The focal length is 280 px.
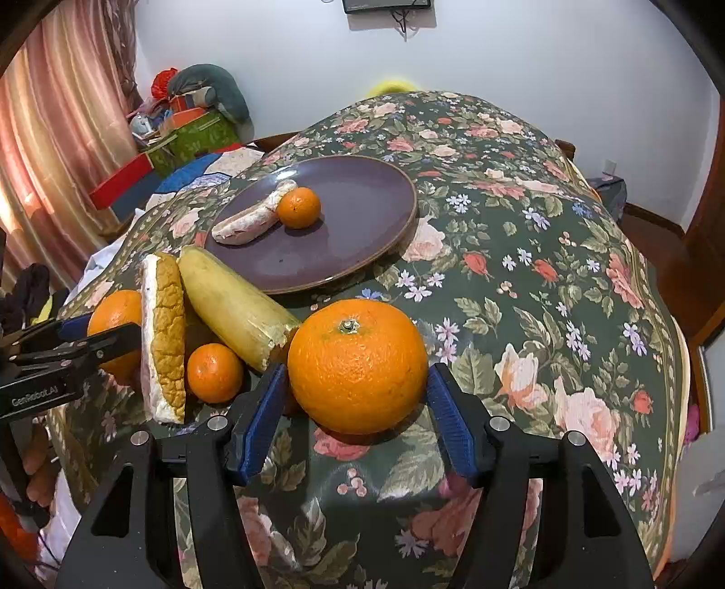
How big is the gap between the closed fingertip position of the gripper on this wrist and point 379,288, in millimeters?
68

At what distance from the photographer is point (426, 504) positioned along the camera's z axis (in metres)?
0.093

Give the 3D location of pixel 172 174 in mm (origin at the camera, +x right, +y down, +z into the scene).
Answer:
(-691, -480, 825)

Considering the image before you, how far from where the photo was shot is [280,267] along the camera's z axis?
21.0cm

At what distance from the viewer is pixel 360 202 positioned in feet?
0.797

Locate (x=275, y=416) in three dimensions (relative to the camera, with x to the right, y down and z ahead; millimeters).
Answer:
(-29, 43, 95)

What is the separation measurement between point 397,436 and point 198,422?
10.7 cm

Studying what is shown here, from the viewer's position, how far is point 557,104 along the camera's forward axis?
85.2 centimetres

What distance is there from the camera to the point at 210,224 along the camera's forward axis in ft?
0.816

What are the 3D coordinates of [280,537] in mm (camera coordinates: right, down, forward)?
(-32, 103, 86)

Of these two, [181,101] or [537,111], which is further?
[181,101]

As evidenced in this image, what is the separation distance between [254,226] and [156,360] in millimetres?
148

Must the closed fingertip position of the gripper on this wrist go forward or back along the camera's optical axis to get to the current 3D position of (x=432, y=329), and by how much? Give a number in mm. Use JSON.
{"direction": "forward", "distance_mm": 20}

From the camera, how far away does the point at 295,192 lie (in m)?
0.221

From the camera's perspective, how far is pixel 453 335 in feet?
0.473

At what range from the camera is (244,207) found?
10.50 inches

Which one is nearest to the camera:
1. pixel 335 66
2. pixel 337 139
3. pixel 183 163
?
pixel 337 139

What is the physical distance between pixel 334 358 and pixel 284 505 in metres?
0.074

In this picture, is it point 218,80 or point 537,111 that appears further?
point 218,80

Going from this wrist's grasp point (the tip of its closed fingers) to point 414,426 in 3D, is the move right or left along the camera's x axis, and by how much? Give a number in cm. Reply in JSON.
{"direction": "right", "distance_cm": 2.7}

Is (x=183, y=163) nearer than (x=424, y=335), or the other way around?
(x=424, y=335)

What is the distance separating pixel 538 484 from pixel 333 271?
17.4cm

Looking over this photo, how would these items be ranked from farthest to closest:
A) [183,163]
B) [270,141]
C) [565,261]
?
[183,163] > [270,141] > [565,261]

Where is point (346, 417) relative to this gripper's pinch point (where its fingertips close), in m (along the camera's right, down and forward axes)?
(-0.004, 0.008, -0.029)

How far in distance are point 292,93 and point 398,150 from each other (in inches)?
51.40

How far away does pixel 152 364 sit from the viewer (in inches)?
4.66

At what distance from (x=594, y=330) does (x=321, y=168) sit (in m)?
0.300
